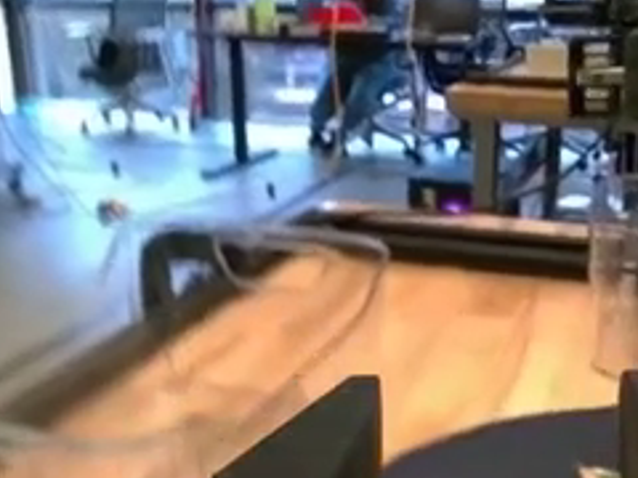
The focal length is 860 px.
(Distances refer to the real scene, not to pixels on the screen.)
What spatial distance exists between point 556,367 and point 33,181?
167.00 inches

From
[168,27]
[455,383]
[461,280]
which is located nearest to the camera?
[455,383]

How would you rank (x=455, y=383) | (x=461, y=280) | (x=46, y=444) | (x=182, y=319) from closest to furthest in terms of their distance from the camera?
(x=46, y=444), (x=455, y=383), (x=182, y=319), (x=461, y=280)

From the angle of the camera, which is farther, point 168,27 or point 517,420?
point 168,27

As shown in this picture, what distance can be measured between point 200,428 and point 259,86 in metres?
4.657

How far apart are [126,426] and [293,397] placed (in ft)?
0.321

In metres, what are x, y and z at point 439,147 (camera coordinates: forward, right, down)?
(4.611, 0.659, -0.491)

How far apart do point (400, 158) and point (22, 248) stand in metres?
2.059

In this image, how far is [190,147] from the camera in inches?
204.82

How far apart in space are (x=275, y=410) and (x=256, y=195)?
3.706 m

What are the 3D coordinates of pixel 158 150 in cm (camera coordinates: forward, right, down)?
(514.4, -90.8, -51.0)

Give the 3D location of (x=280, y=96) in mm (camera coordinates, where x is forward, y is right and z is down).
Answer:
(5019, -204, -809)

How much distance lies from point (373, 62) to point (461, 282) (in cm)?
403.4

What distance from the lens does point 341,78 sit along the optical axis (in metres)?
4.724

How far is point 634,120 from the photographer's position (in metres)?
0.552

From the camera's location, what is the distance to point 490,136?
6.929 ft

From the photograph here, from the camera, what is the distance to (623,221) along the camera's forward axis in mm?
552

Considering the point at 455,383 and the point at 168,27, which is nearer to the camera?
the point at 455,383

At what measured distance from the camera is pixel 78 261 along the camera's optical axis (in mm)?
3457

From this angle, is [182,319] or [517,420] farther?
[182,319]

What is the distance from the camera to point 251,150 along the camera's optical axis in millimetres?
5153

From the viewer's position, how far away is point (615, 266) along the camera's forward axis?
55.3 centimetres

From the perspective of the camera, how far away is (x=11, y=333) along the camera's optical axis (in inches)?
110.53
